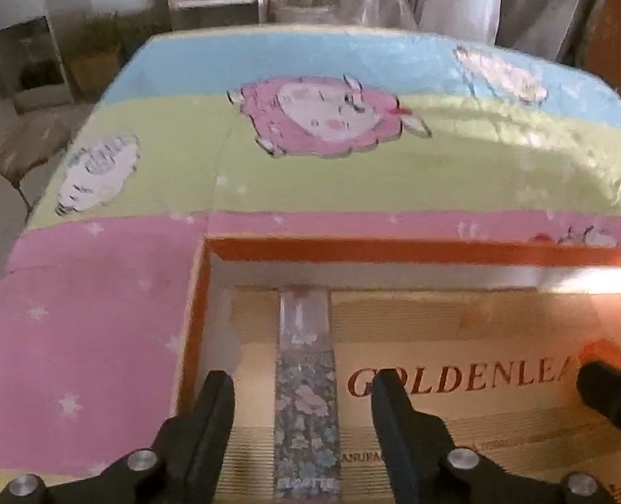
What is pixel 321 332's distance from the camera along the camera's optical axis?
13.8cm

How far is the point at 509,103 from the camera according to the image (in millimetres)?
296

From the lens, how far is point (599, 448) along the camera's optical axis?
12.3 centimetres

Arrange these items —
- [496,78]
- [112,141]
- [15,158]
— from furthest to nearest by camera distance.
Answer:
[15,158], [496,78], [112,141]

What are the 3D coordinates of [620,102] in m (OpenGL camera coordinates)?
(0.361, 0.180, -0.356)

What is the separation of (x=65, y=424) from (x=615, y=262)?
0.25 m

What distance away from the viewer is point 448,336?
159 mm

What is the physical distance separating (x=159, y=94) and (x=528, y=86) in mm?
325

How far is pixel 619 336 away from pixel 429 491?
0.522 feet

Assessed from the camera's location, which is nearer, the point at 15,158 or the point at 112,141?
the point at 112,141

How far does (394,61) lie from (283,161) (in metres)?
0.17

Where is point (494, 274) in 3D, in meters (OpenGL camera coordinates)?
(0.079, -0.009, -0.165)

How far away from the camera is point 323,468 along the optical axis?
105 millimetres

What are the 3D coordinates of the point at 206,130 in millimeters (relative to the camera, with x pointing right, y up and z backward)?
(-66, 78, -249)

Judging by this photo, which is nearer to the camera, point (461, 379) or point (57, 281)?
point (461, 379)

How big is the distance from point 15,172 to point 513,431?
1081 mm

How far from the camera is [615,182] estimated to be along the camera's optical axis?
9.71 inches

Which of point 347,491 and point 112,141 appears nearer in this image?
point 347,491

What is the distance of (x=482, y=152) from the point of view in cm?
24.6

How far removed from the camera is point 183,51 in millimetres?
336

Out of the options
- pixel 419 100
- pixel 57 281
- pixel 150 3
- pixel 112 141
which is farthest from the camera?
pixel 150 3

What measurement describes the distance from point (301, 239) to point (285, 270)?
0.62 inches

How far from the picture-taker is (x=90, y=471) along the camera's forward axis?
0.12m
